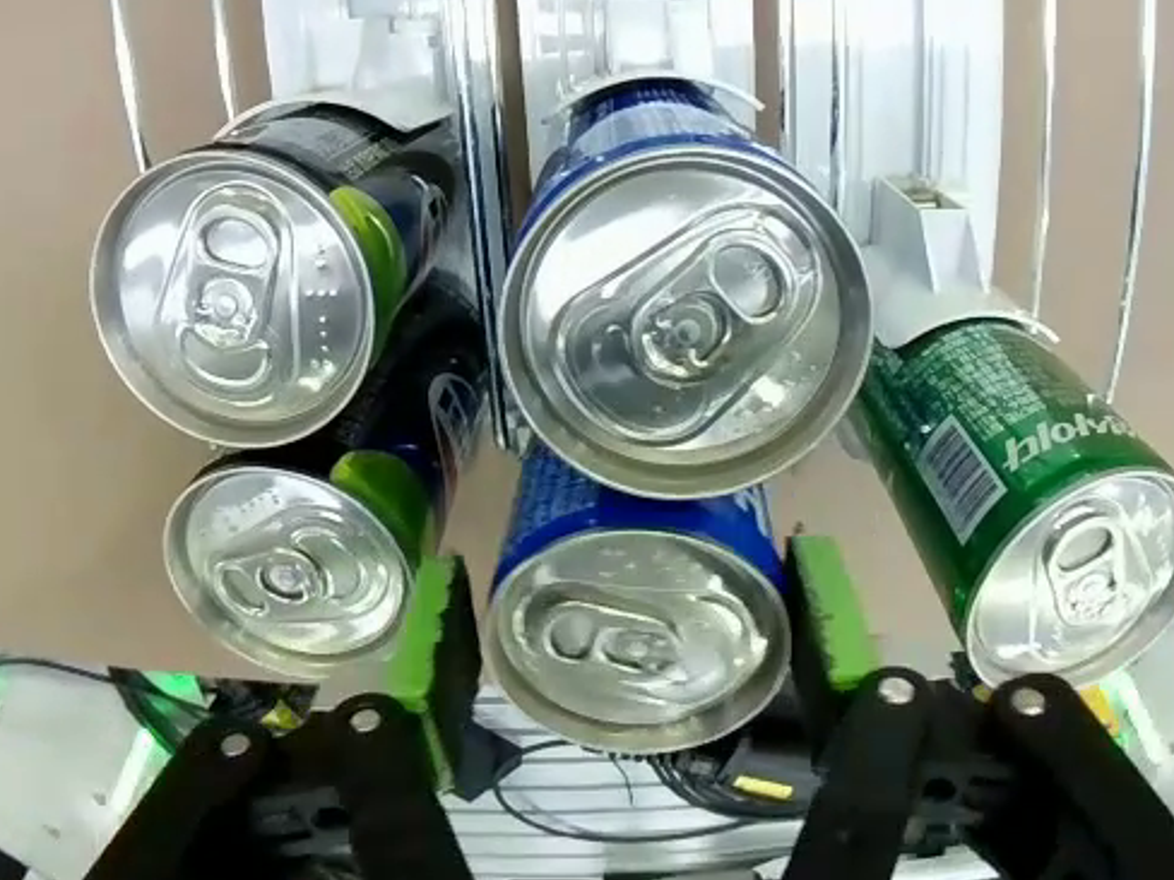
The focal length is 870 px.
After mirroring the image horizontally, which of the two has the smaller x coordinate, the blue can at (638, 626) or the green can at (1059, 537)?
the green can
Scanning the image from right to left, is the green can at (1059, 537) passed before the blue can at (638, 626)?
yes
